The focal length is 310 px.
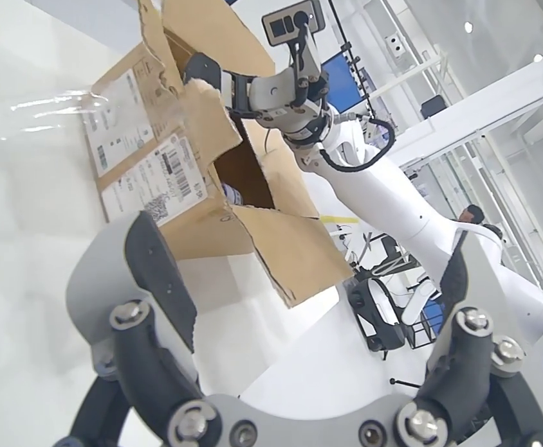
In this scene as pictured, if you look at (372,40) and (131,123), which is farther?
(372,40)

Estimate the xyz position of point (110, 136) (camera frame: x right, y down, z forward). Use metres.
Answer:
(-0.195, -0.107, 0.393)

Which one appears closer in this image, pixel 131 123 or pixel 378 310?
pixel 131 123

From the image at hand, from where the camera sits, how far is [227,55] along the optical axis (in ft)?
1.582

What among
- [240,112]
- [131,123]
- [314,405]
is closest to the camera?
[240,112]

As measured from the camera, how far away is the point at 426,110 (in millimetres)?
6292

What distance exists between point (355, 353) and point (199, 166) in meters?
2.620

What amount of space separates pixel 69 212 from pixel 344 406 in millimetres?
2176

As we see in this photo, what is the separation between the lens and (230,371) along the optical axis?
445 mm

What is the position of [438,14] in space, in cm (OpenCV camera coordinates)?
(394.8, -503.8, 669.3)

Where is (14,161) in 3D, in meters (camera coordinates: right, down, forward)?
(-0.262, -0.063, 0.332)

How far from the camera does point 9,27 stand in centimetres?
38.8

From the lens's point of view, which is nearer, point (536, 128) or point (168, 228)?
point (168, 228)

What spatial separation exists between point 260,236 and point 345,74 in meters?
3.882

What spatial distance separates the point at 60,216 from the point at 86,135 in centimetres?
12.8

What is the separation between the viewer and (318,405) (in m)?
1.770

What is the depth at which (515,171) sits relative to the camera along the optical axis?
6772 mm

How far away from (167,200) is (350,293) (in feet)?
9.466

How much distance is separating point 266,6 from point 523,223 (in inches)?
304.71

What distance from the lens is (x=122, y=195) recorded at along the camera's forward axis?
37.5cm

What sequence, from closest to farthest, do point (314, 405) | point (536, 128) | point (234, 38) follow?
1. point (234, 38)
2. point (314, 405)
3. point (536, 128)

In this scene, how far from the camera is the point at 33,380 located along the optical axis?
25.8 cm

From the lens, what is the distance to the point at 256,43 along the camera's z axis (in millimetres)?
567
